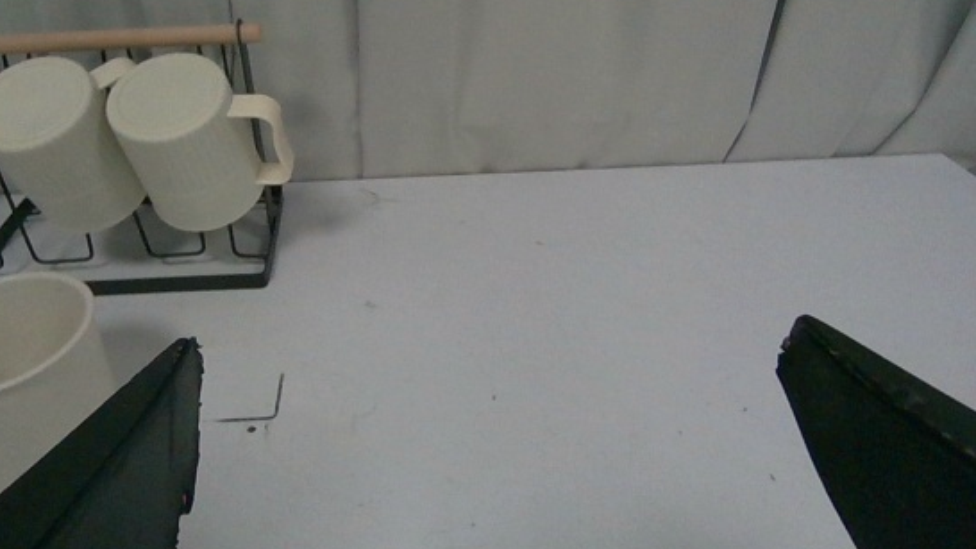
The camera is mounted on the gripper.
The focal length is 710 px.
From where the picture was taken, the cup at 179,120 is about 17 inches away.
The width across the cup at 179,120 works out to 4 inches.
